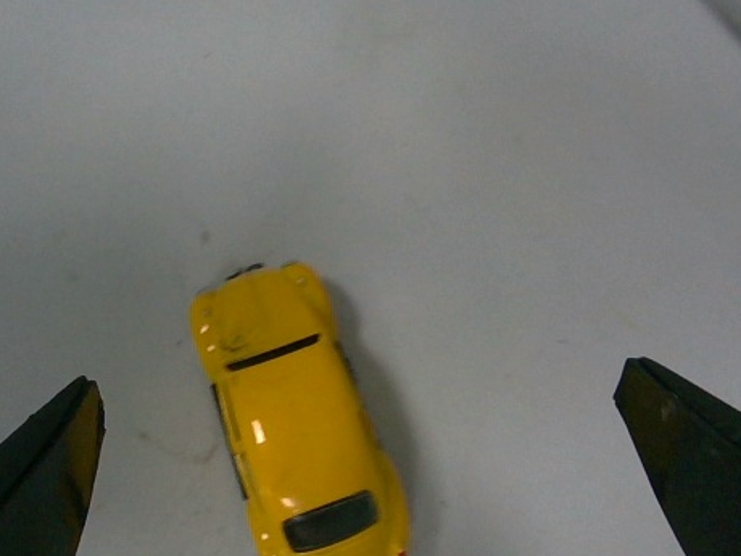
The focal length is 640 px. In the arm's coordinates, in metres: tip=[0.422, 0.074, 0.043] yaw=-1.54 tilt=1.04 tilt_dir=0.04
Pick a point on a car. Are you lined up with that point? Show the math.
Car: at (318, 479)
Spot straight below the gripper: (311, 475)
Offset right in the picture ~ 0.002 m
Offset up in the picture ~ -0.001 m
Picture right, in the arm's axes = (cos(yaw), sin(yaw)) = (cos(-1.54), sin(-1.54)) = (0.031, -1.000)
Picture up, in the arm's axes = (-sin(yaw), cos(yaw)) = (1.000, 0.031)
Move = offset right * picture right + offset up * picture up = 0.002 * (0.031, -1.000) + (-0.001) * (1.000, 0.031) = (-0.001, -0.002) m
Target = tip + move = (0.422, 0.074) + (-0.001, -0.002) = (0.421, 0.072) m
Length of the move = sqrt((-0.001)**2 + (-0.002)**2) = 0.002 m
Lined up (within 0.02 m)? 0.002 < 0.02, so yes
